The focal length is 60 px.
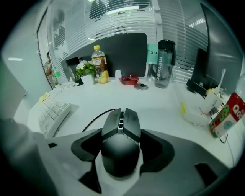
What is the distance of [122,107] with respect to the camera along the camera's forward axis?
16.4cm

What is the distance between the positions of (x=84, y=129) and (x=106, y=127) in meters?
0.07

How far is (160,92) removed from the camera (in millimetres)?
206

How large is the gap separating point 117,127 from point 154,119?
91 mm

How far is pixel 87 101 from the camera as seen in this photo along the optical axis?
0.647 feet

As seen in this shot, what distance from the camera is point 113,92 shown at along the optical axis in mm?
229

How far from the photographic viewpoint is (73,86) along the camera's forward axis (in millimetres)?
372

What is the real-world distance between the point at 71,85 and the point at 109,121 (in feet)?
1.76

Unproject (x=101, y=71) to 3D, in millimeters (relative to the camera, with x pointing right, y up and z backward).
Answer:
(-106, 145, -267)

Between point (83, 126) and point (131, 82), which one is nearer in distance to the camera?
point (83, 126)

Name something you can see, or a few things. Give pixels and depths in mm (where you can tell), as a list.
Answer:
- keyboard (53,113)
- dark grey wired mouse (120,141): 72 mm

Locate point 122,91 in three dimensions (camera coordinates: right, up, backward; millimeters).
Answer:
(0, 33, -230)

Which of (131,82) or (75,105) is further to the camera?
(131,82)

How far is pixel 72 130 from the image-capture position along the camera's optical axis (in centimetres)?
10.8

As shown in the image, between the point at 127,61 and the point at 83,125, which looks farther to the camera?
the point at 127,61

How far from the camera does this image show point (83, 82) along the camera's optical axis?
29.7 centimetres

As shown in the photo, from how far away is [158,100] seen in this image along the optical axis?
17.3 centimetres

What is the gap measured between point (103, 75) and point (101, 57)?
0.09m
